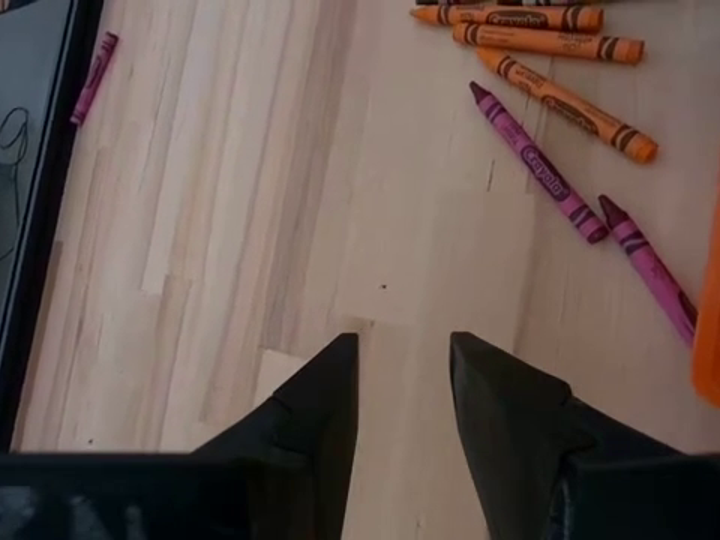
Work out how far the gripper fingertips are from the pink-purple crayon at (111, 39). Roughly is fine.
419mm
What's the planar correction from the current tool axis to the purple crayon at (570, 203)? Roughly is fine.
69mm right and 16mm up
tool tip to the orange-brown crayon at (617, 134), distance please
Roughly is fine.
136mm
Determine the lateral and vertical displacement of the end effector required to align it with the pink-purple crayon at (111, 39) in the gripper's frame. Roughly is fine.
223mm left and 102mm up
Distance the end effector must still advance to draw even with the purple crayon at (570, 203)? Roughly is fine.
94mm
